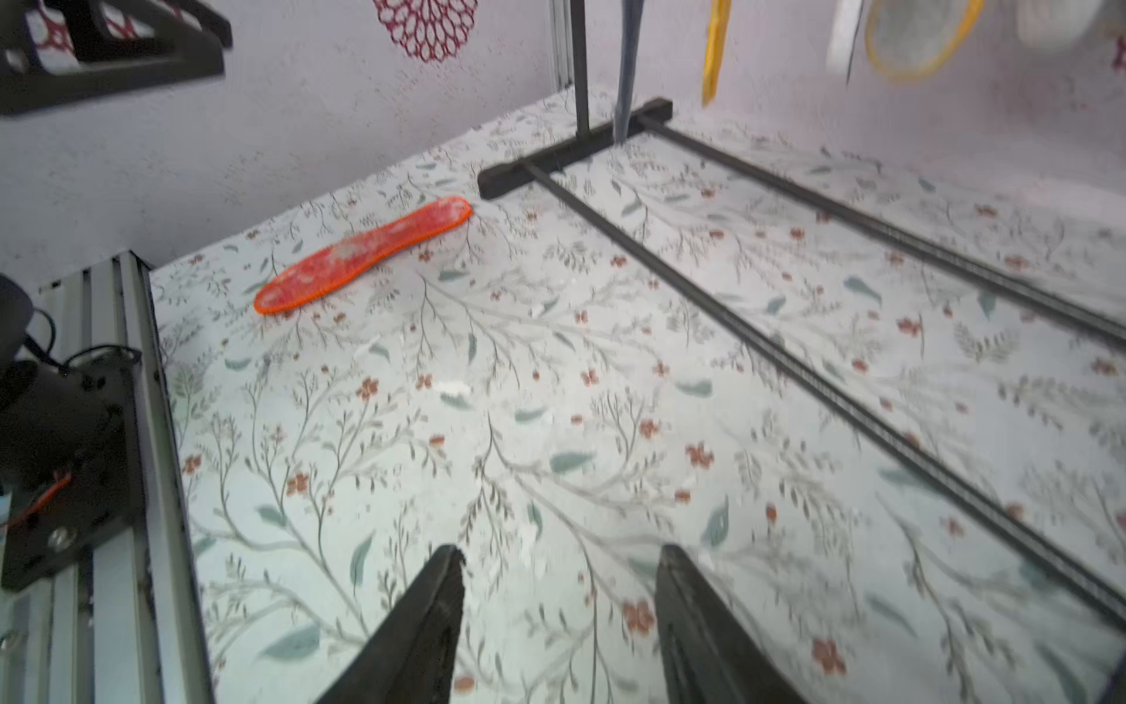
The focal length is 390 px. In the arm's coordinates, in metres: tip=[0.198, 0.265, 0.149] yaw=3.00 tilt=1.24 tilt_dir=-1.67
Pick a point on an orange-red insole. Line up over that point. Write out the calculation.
Orange-red insole: at (326, 270)
Going straight down, the gripper lands at: (595, 666)
Offset right in the image ≈ -0.265 m
Offset up in the image ≈ 0.311 m
Image right, in the arm's axes = (cos(yaw), sin(yaw)) = (cos(3.00), sin(3.00)) = (-0.990, 0.141)
Image up, in the arm's axes = (-sin(yaw), cos(yaw)) = (-0.141, -0.990)
Move = offset right * image right + offset up * image up = -0.265 * (-0.990, 0.141) + 0.311 * (-0.141, -0.990) = (0.218, -0.345) m
Target = tip + move = (0.198, 0.265) + (0.218, -0.345) = (0.416, -0.080) m
Length of the move = sqrt(0.218^2 + (-0.345)^2) = 0.408 m
Lined up before the move (within 0.02 m)? 0.408 >= 0.02, so no
